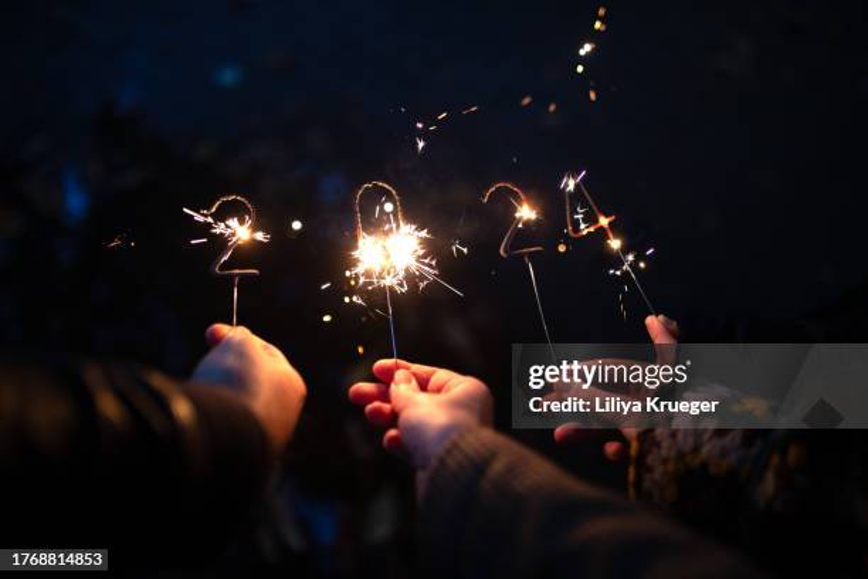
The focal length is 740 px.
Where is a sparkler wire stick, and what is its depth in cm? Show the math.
Location: (392, 253)
Edge pixels: (376, 182), (396, 365)
Size in pixels = √((396 - 376)² + (365 - 182)²) = 184 px
Real size ≈ 14.0 cm
Distance = focal length · real size / size in pixels = 740 · 14.0 / 184 = 56.3 cm
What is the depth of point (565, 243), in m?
0.590
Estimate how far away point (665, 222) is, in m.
0.601
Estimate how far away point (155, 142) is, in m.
0.557
